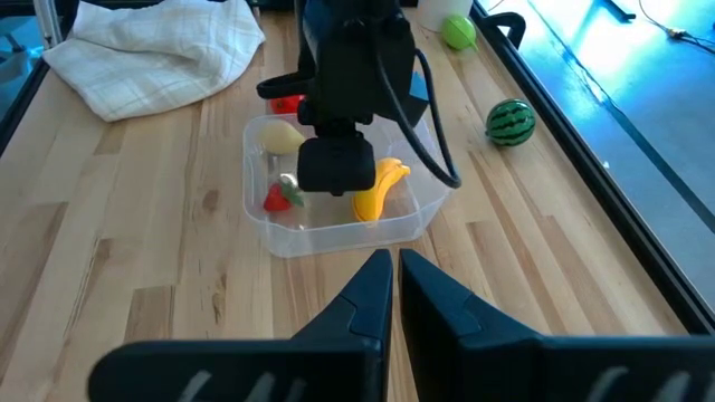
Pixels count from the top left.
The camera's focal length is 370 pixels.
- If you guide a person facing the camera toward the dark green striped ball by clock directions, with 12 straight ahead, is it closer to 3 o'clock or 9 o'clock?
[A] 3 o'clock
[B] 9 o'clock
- B
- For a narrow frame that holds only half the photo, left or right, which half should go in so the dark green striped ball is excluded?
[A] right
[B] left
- B
